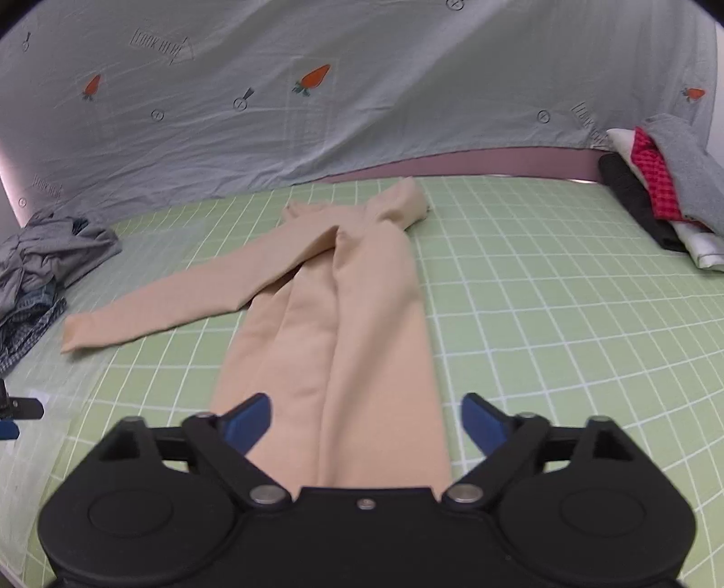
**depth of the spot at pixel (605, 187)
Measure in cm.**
It's about 54.6 cm away.

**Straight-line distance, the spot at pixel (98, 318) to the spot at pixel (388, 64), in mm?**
About 584 mm.

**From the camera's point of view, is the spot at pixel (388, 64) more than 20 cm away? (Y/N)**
Y

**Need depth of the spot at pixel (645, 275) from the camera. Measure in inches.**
Looks like 13.0 in.

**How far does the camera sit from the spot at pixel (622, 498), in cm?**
Approximately 4.3 cm.

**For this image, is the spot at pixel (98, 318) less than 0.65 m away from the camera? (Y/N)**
Y

